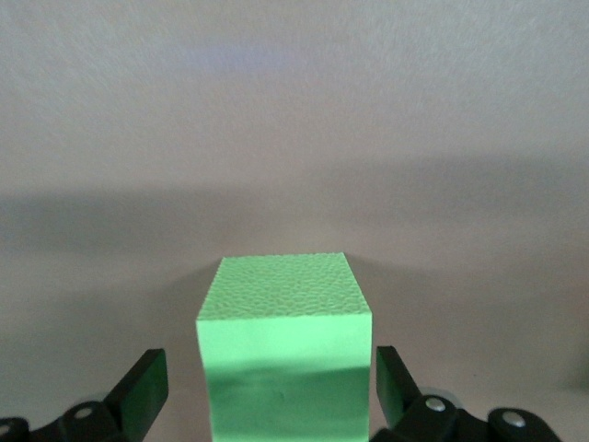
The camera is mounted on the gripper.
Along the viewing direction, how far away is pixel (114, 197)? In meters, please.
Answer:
~0.168 meters.
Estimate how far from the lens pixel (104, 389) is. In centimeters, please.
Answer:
~19.9 centimeters.
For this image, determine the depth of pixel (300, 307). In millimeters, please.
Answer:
~127 millimeters.
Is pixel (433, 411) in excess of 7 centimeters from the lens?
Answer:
Yes.
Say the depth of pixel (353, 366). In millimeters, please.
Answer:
~126 millimeters.
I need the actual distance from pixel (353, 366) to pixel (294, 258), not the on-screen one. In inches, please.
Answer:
~2.4 inches.
